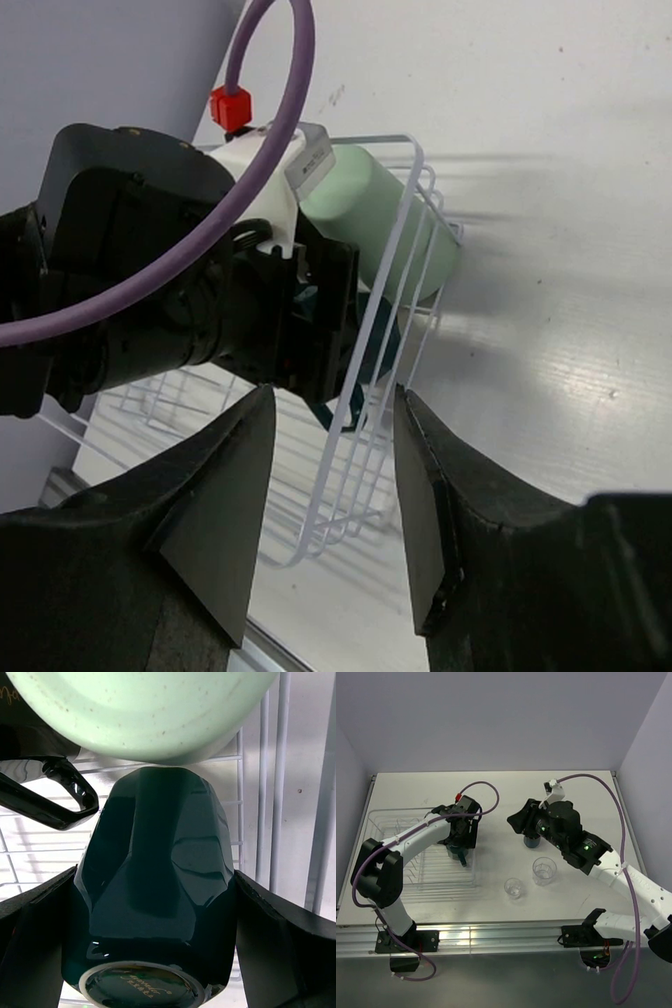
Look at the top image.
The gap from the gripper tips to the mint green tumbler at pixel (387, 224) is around 253 millimetres.
